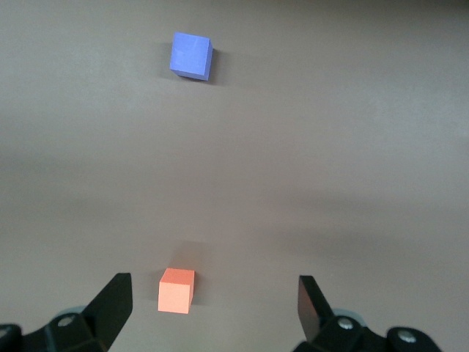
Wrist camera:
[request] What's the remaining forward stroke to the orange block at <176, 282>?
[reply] 37.3 cm
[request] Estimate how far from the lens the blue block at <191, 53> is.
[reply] 46.9 cm
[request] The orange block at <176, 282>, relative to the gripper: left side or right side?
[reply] left
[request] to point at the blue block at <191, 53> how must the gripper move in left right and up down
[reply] left: 6.0 cm, up: 22.9 cm
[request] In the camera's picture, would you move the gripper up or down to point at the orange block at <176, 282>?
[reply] down
